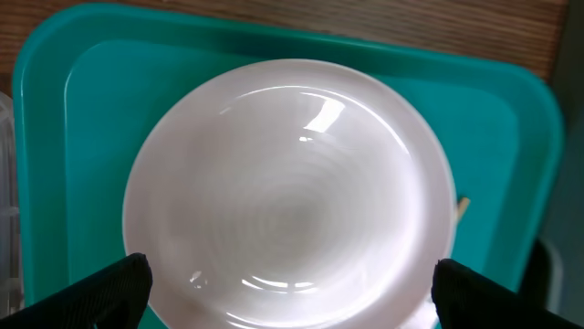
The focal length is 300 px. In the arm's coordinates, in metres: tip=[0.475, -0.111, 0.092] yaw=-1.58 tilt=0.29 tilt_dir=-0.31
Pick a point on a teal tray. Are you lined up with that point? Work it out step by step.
Teal tray: pixel (114, 58)
Where the gripper would land: (278, 196)
Offset right in the picture: about -0.091 m
Offset up in the picture: about 0.077 m
Picture right, in the arm's axes = (cos(yaw), sin(yaw)) = (cos(-1.58), sin(-1.58)) = (-0.009, -1.000)
Picture up, in the arm's axes = (-sin(yaw), cos(yaw)) = (1.000, -0.009)
Move = offset right * picture right + offset up * picture up = -0.091 * (-0.009, -1.000) + 0.077 * (1.000, -0.009) = (0.078, 0.090) m
Goal = tip + move = (0.475, -0.111) + (0.078, 0.090) = (0.553, -0.021) m
Length of the move = sqrt(0.078^2 + 0.090^2) = 0.119 m
Lined up (within 0.02 m)? 0.119 >= 0.02, so no
